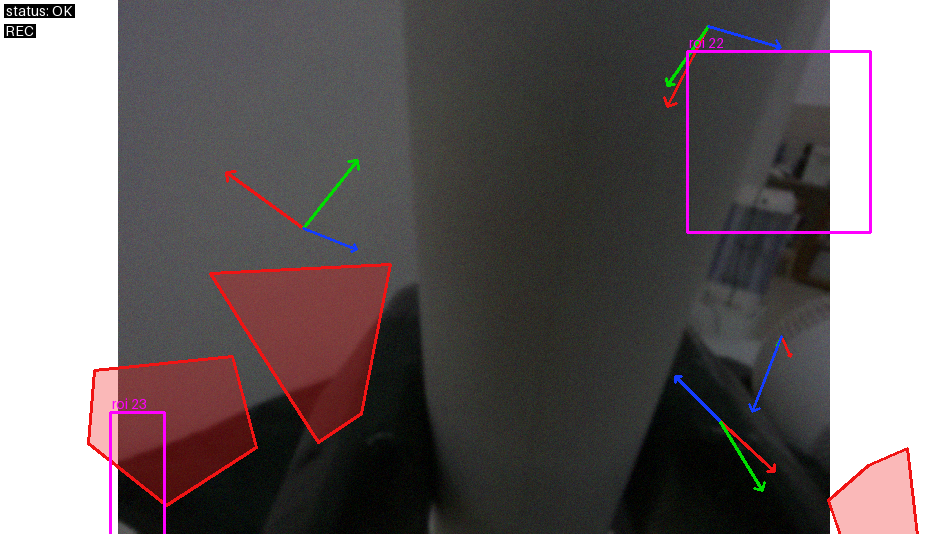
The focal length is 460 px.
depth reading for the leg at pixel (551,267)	6.0 cm
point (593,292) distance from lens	6.0 cm
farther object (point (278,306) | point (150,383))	point (278,306)
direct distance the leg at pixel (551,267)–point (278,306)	49.4 cm
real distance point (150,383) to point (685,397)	50.3 cm
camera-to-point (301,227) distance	49.3 cm
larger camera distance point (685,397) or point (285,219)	point (285,219)
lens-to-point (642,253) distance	5.9 cm
